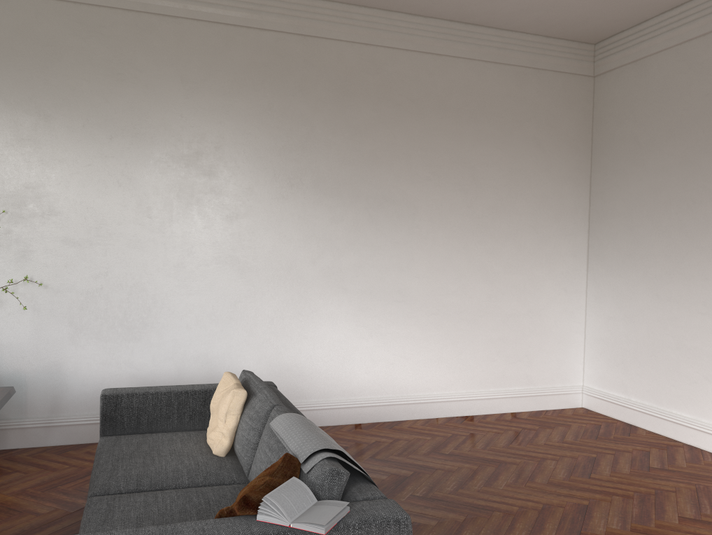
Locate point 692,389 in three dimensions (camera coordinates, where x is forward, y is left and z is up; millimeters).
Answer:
(5561, -3026, -1099)

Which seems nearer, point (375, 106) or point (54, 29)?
point (54, 29)

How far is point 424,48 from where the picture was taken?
20.2 ft

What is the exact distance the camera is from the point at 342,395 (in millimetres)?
5981

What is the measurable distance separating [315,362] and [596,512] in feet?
9.17

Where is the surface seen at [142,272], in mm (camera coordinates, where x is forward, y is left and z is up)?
(5351, 1844, -46)

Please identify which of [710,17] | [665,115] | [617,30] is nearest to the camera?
[710,17]

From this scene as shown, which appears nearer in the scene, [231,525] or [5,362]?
[231,525]

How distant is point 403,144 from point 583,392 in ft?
11.2

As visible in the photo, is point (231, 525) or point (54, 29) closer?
point (231, 525)

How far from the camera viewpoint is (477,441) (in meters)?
5.51

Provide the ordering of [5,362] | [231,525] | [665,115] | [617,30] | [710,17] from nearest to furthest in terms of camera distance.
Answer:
[231,525], [5,362], [710,17], [665,115], [617,30]

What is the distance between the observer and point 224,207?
5.57 m

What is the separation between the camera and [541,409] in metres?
6.73

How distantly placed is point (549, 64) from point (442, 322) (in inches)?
117

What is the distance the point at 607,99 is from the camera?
666cm

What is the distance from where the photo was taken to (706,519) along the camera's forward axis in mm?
3919

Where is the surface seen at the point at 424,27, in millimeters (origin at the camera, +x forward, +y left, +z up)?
(6140, -677, 2351)

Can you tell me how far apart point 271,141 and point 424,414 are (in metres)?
3.07

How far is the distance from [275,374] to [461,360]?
195 cm

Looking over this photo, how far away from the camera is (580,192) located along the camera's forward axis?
269 inches

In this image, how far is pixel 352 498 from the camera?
2510 millimetres

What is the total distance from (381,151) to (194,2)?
211 cm
